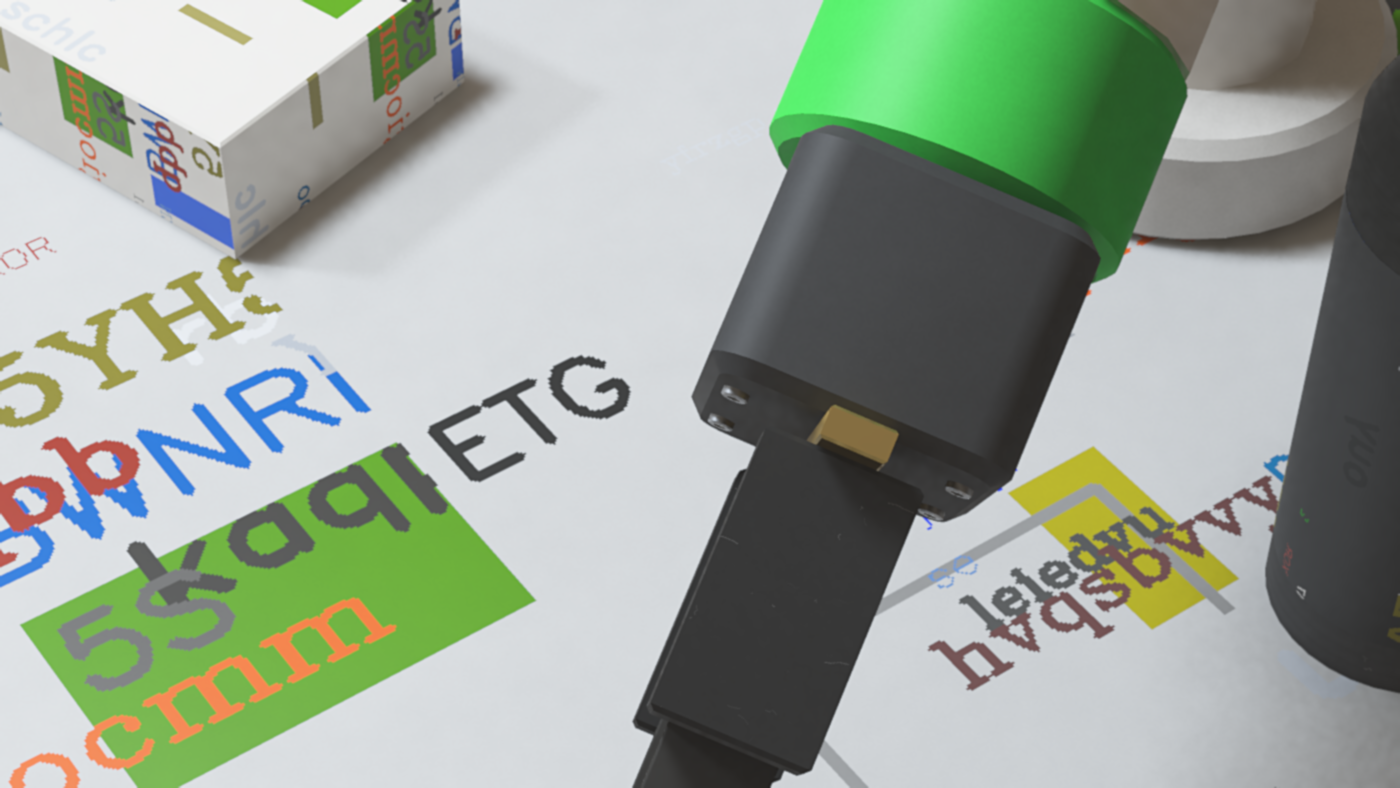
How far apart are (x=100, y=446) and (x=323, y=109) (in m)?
0.112

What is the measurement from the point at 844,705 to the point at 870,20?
21.3 cm

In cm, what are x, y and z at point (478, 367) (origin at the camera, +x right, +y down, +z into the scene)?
(-5.6, -0.7, 77.7)

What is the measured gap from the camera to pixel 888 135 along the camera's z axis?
1.735 feet

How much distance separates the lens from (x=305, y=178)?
2.668ft

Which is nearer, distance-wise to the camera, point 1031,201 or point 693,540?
point 1031,201

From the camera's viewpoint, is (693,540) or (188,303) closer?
(693,540)

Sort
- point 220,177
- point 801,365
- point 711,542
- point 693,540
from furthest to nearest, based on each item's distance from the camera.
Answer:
point 220,177
point 693,540
point 711,542
point 801,365

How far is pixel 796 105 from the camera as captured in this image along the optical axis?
545 mm

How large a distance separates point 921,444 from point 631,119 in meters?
0.344

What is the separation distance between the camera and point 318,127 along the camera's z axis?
0.807 meters

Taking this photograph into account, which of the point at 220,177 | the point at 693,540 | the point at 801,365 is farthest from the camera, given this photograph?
the point at 220,177

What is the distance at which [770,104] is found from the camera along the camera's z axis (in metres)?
0.851

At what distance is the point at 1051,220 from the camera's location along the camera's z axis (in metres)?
0.524

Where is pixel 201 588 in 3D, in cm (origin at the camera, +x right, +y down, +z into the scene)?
(-11.8, 4.6, 72.4)

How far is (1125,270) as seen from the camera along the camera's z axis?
0.805 metres

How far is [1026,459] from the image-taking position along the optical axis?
756mm

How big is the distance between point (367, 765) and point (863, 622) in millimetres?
209

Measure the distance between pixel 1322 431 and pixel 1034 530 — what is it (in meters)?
0.091

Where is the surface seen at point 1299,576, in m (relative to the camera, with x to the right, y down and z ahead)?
(0.138, 0.042, 0.703)

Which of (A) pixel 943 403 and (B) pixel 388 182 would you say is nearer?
(A) pixel 943 403

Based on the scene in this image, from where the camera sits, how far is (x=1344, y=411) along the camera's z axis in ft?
2.169

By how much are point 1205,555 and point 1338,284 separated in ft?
0.347
